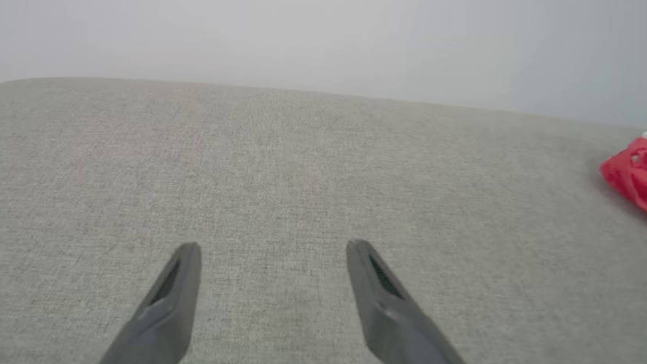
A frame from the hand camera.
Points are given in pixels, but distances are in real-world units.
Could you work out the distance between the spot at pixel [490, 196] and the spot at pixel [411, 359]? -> My estimate is 191 mm.
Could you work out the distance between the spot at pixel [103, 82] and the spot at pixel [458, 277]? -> My estimate is 343 mm.
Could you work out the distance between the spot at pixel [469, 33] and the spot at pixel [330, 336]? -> My estimate is 446 mm.
